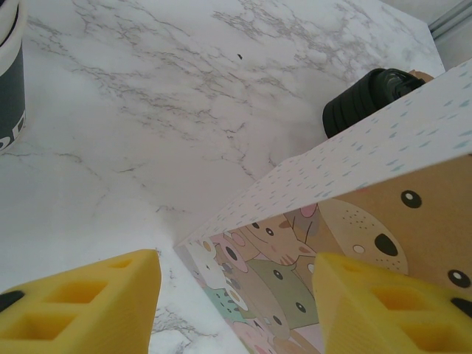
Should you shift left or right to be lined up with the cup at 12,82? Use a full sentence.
The lateral correction needed for the cup at 12,82 is to the left.
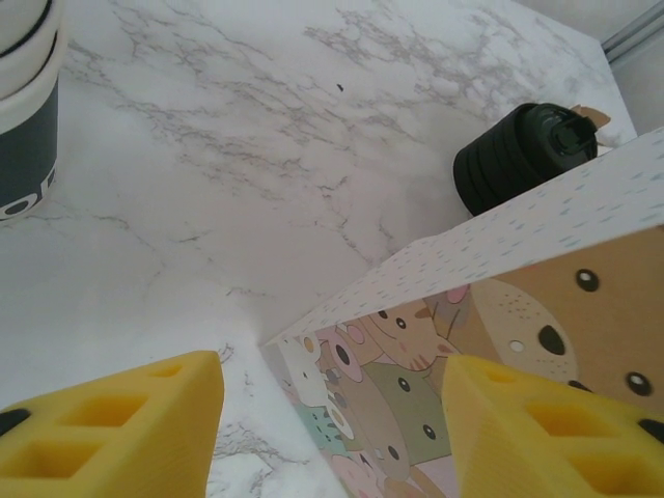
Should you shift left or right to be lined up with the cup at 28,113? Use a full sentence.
The lateral correction needed for the cup at 28,113 is to the left.
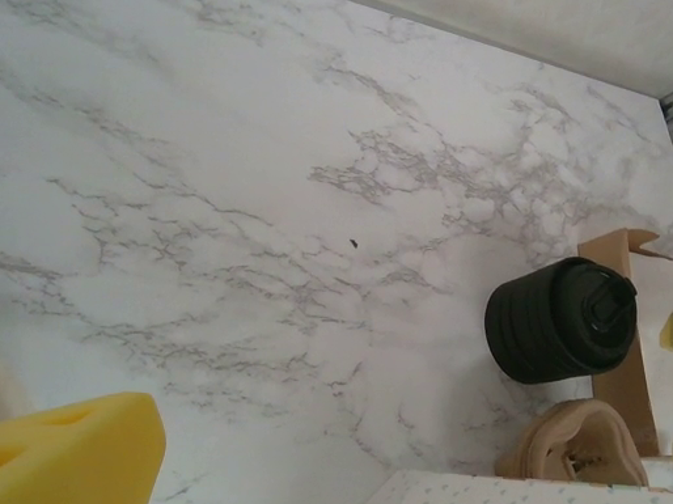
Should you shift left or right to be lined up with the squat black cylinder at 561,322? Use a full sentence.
The lateral correction needed for the squat black cylinder at 561,322 is to the right.
